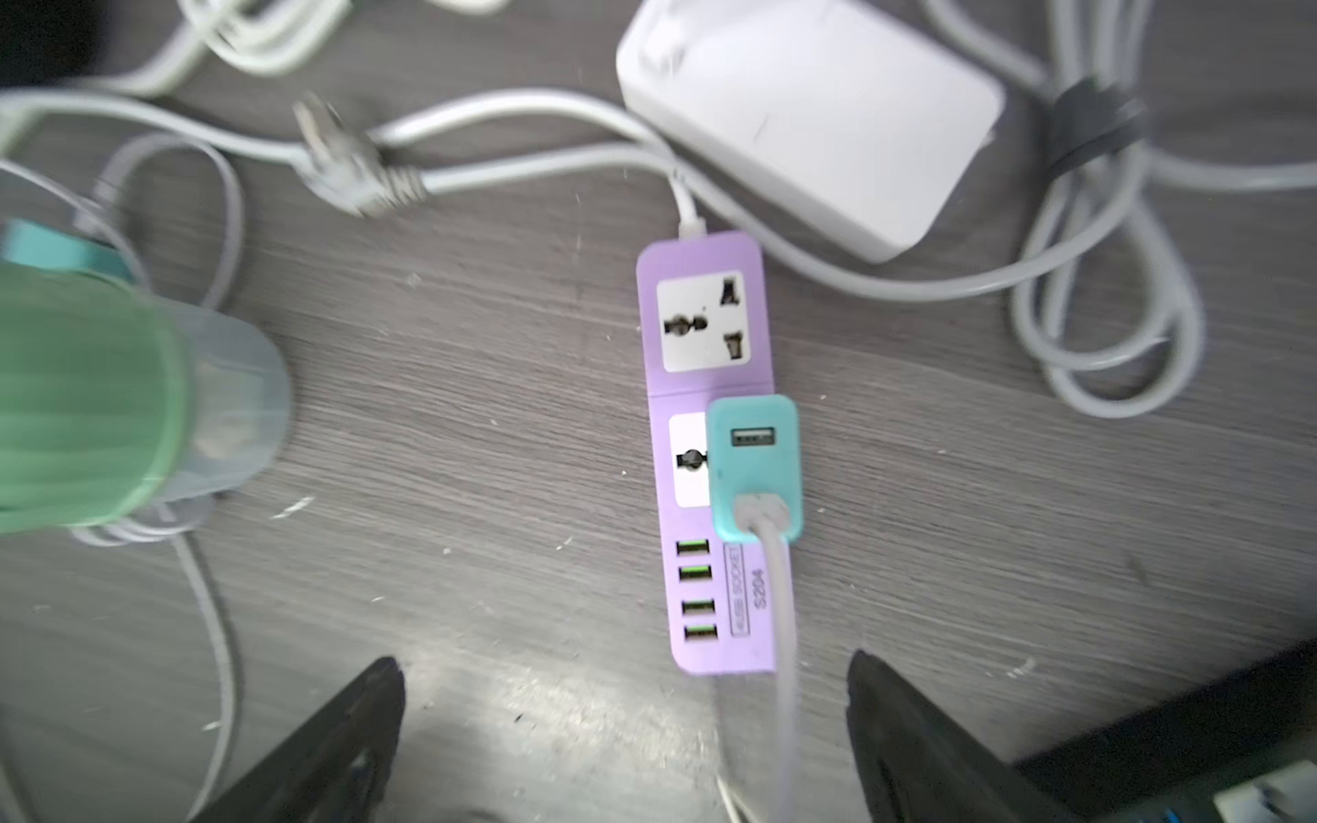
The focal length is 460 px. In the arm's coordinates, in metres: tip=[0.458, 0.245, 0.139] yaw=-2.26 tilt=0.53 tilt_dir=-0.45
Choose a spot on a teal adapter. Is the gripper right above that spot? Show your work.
Teal adapter: at (756, 463)
Going straight down, the gripper lands at: (667, 567)
Offset right in the picture ≈ 0.029 m
Offset up in the picture ≈ 0.039 m
Picture right, in the arm's axes = (cos(yaw), sin(yaw)) = (cos(-2.26), sin(-2.26)) = (-0.636, -0.772)
Picture up, in the arm's axes = (-sin(yaw), cos(yaw)) = (0.772, -0.636)
Move = offset right · picture right + offset up · picture up = 0.029 · (-0.636, -0.772) + 0.039 · (0.772, -0.636) = (0.012, -0.047) m
Target = tip + move = (0.458, 0.245) + (0.012, -0.047) = (0.470, 0.198) m
Distance to move = √(0.012² + (-0.047)²) = 0.049 m
Lined up (within 0.02 m)? 0.049 ≥ 0.02, so no
